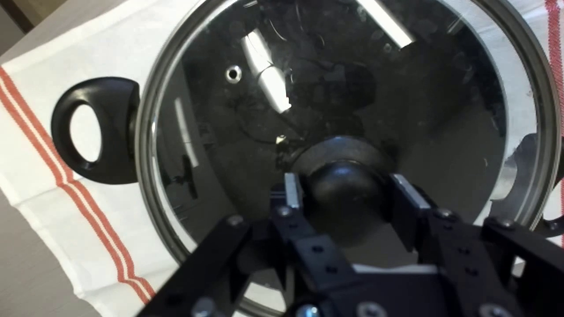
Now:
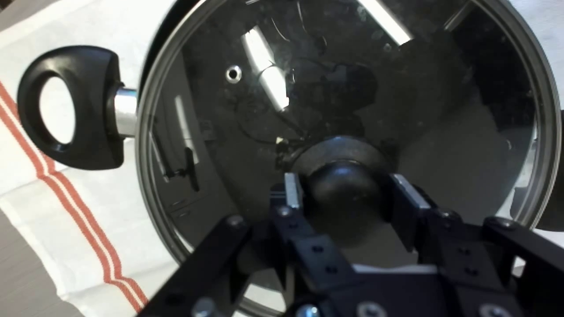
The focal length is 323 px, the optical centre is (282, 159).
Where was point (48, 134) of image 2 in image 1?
[77, 153]
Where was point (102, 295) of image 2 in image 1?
[116, 293]
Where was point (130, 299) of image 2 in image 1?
[141, 296]
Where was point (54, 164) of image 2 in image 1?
[73, 173]
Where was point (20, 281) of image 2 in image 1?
[38, 280]
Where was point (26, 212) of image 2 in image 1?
[45, 217]
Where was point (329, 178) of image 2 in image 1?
moved
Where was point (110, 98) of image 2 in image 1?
[132, 122]
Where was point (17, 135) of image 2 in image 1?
[38, 146]
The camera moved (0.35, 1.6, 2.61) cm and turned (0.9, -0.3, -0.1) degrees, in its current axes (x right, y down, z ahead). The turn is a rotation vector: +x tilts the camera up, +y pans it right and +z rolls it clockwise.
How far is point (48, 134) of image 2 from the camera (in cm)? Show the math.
Same point in image 1: (77, 153)
Lens distortion: small
With the camera's turn undone = (77, 153) rotated by (-0.9, 0.3, 0.1) degrees = (79, 158)
Parallax in x = 79 - 48 = 31 px
Pixels from centre = 79 - 282 = -203 px
Depth = (focal length × move right - pixels from centre × move ahead) / parallax = (323 × 0.35 - (-203) × 2.61) / 31 = (113.05 - (-529.83)) / 31 = 642.88 / 31 = 20.7 cm
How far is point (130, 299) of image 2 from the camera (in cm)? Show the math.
Same point in image 1: (141, 296)
Lens distortion: small
With the camera's turn undone = (141, 296) rotated by (-0.9, 0.3, 0.1) degrees = (142, 301)
Parallax in x = 142 - 130 = 12 px
Pixels from centre = 142 - 282 = -140 px
Depth = (focal length × move right - pixels from centre × move ahead) / parallax = (323 × 0.35 - (-140) × 2.61) / 12 = (113.05 - (-365.4)) / 12 = 478.45 / 12 = 39.9 cm
